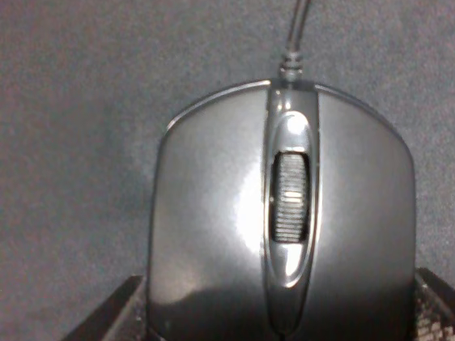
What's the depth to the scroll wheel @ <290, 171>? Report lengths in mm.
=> 104 mm
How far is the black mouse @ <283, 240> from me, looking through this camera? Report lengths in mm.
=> 103 mm
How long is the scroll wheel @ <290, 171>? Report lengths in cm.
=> 1.9 cm
